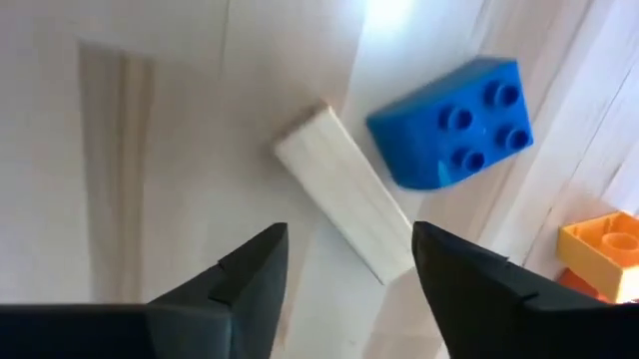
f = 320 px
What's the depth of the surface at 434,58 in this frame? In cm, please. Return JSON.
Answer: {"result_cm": 11.7}
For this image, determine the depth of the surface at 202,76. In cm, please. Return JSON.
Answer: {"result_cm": 10.9}
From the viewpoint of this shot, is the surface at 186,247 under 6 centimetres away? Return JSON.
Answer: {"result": false}
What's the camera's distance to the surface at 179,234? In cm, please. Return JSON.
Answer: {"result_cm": 13.3}
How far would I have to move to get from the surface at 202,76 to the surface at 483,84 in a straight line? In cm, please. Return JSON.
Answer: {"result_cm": 9.4}
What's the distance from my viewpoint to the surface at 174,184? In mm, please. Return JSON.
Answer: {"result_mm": 124}
